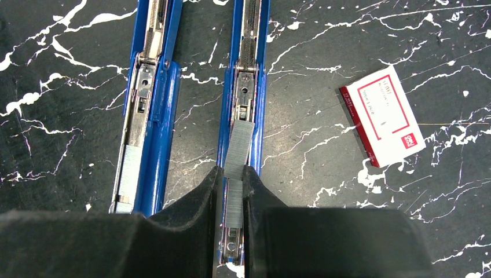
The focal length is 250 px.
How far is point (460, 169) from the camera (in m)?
0.201
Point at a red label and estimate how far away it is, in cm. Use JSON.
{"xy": [410, 142], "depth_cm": 18.8}
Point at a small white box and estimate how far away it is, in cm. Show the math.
Location: (374, 95)
Edges: (366, 76), (401, 160)
Size in the image = √((401 - 366)² + (160 - 76)²) = 91 px
Physical size ≈ 6.9 cm
Distance from the camera = focal length · physical size / size in the image = 250 · 6.9 / 91 = 19.0 cm
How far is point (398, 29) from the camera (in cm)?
19.4
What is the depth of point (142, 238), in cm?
3.8
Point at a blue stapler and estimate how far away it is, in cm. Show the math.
Location: (152, 89)
Edges: (125, 103), (175, 110)
Size in the image = √((175 - 125)² + (110 - 103)²) = 50 px
Physical size ≈ 3.6 cm
Distance from the camera = focal length · physical size / size in the image = 250 · 3.6 / 50 = 18.0 cm
